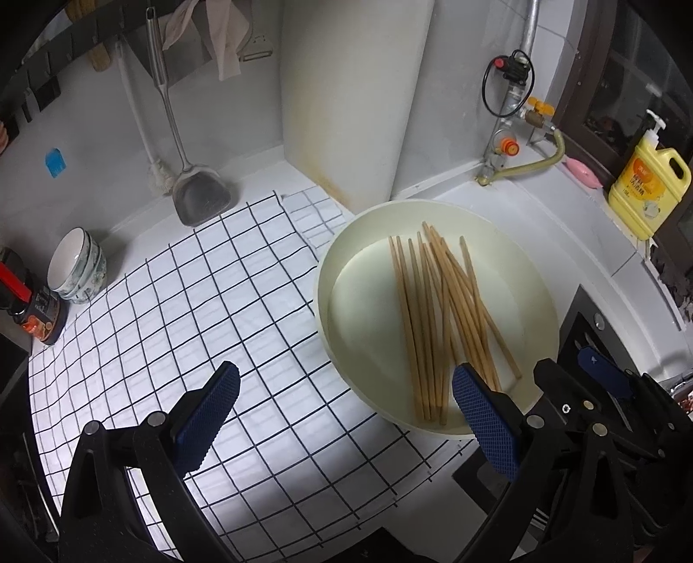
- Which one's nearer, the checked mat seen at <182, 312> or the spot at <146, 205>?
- the checked mat seen at <182, 312>
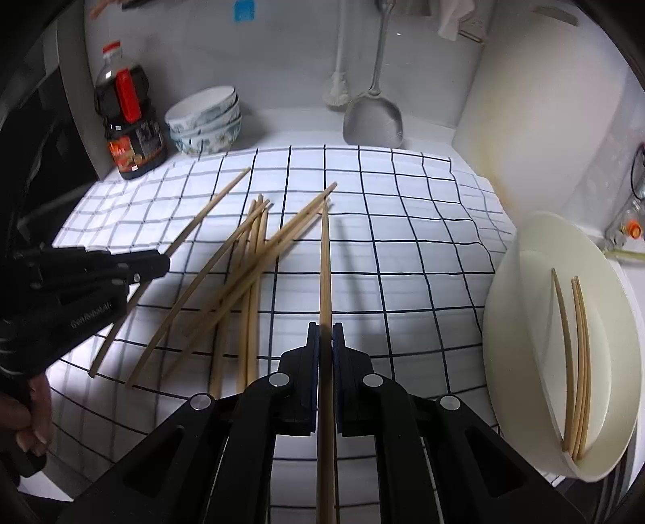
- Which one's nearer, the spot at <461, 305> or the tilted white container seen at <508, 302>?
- the tilted white container seen at <508, 302>
